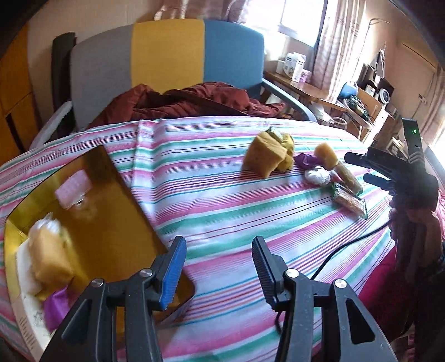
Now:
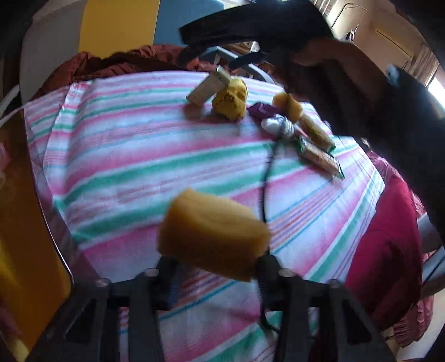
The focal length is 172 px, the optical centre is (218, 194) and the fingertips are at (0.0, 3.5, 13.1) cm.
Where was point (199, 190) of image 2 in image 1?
[259, 232]
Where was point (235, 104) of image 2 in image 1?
[285, 160]
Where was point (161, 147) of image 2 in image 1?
[233, 198]
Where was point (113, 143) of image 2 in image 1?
[195, 190]
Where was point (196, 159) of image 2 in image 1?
[257, 207]
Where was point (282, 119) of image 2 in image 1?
[321, 170]
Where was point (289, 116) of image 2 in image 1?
[327, 165]
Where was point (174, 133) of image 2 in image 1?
[241, 185]
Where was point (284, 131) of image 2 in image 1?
[322, 181]
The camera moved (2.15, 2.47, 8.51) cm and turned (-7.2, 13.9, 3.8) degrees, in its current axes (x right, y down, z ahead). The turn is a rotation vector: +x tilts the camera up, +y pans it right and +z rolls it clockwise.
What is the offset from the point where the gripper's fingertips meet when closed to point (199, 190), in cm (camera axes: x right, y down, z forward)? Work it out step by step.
Same point in image 1: (259, 232)
Lens distortion: too large to triangulate
Depth ≈ 16.6 cm
Right of the camera = (x - centre x) × depth / focal length = (199 - 218) × 16.6 / 172 = -1.8 cm
Down from the camera = (y - centre y) × depth / focal length = (190 - 194) × 16.6 / 172 = -0.4 cm
Offset = (right, down, depth) - fingertips = (-1.8, -0.4, 16.6) - (0.0, 3.5, 13.1) = (-1.8, -3.9, 3.5) cm
Between the fingers? no
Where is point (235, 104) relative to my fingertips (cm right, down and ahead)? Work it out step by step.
Same point in image 1: (285, 160)
Lens distortion: too large to triangulate
Depth ≈ 22.7 cm
Right of the camera ≈ 2.5 cm
Down from the camera ≈ -13.4 cm
Offset = (right, down, depth) - fingertips = (2.5, -13.4, 22.7) - (0.0, 3.5, 13.1) = (2.5, -16.9, 9.6) cm
Between the fingers? no
